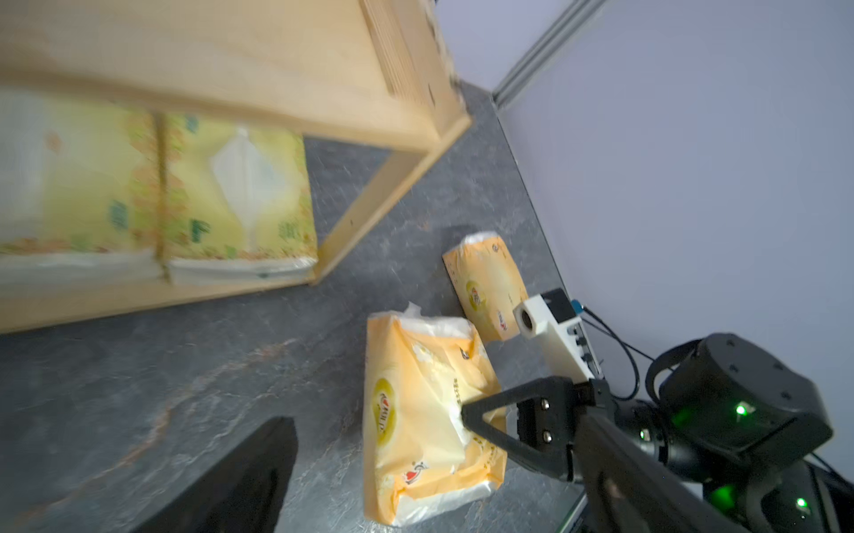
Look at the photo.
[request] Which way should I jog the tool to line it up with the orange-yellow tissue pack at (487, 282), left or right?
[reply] right
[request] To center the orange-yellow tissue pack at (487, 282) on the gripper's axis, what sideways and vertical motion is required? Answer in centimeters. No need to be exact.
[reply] 8cm to the right and 11cm down
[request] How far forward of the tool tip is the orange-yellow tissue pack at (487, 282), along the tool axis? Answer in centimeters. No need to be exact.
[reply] 28cm
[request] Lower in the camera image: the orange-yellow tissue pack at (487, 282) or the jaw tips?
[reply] the jaw tips
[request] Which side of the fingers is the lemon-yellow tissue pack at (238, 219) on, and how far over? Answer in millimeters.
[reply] 138mm to the left
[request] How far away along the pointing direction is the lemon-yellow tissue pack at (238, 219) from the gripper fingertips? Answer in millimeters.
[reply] 144mm
